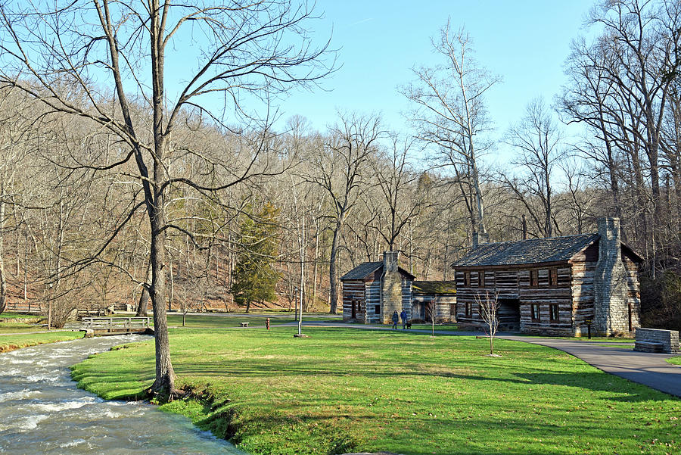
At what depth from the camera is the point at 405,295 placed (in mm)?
49844

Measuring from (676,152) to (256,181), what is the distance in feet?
111

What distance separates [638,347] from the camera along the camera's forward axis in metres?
25.9

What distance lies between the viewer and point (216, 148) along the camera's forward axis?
60.1 m

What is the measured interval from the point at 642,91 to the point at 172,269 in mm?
55562

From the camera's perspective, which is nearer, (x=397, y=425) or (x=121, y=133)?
(x=397, y=425)

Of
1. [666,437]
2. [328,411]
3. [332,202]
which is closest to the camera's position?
[666,437]

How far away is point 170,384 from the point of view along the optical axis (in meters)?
16.4

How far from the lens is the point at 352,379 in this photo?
59.3 ft

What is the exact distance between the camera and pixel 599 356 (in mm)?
23781

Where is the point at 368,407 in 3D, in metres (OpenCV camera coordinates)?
(0.76, 4.80, 13.86)

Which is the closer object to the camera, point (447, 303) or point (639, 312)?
point (639, 312)

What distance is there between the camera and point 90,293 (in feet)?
150

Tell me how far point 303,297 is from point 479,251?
32.4 metres

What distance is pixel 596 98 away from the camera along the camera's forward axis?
4747cm

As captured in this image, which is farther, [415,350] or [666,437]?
[415,350]

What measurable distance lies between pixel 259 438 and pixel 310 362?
10.4 meters

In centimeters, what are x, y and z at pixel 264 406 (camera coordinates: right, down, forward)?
(-211, 496, 1447)

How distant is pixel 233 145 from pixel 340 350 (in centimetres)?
4357

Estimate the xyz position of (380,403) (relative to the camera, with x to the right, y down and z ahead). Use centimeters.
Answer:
(109, 484, 1427)

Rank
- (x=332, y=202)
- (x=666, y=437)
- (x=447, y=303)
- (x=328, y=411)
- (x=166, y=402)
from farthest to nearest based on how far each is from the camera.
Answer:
(x=332, y=202)
(x=447, y=303)
(x=166, y=402)
(x=328, y=411)
(x=666, y=437)

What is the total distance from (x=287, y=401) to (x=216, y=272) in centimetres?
6191

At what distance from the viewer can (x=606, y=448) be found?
10.3m
